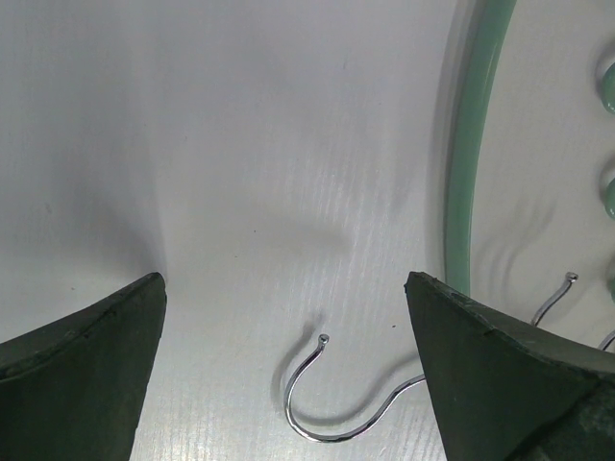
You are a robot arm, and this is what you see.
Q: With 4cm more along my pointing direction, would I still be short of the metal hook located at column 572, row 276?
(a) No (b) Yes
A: (a)
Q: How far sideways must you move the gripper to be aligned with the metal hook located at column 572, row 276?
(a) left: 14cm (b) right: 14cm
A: (b)
